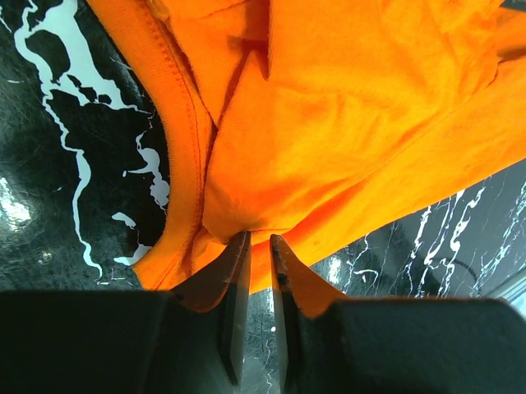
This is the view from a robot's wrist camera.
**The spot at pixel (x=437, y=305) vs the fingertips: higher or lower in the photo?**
lower

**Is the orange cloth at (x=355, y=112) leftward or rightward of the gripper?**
right

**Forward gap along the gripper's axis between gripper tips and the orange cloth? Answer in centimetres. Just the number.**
4.8

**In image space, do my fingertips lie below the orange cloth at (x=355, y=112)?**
yes

